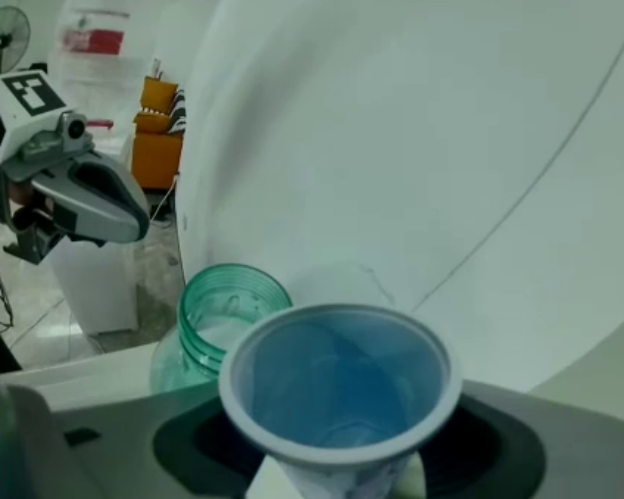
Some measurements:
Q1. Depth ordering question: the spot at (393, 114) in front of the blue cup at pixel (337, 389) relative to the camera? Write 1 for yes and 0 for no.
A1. 0

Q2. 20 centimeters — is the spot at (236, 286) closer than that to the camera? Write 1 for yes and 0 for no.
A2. 1

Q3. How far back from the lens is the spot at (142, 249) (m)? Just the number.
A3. 1.174

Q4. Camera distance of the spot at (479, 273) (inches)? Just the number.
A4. 4.7

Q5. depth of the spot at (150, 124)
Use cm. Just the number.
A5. 126.0

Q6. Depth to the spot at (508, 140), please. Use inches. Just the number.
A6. 4.0

